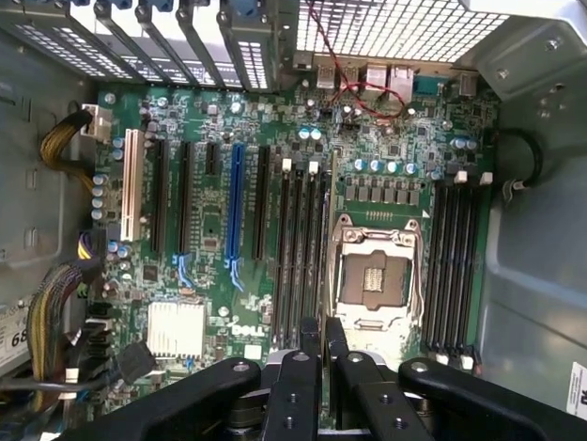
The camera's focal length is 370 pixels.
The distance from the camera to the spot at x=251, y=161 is 29.5 cm.
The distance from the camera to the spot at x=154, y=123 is 28.9 cm.
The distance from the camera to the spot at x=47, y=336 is 21.7 cm.
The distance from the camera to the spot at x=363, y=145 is 29.6 cm.
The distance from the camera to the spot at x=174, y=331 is 29.4 cm.
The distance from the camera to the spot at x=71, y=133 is 22.7 cm.
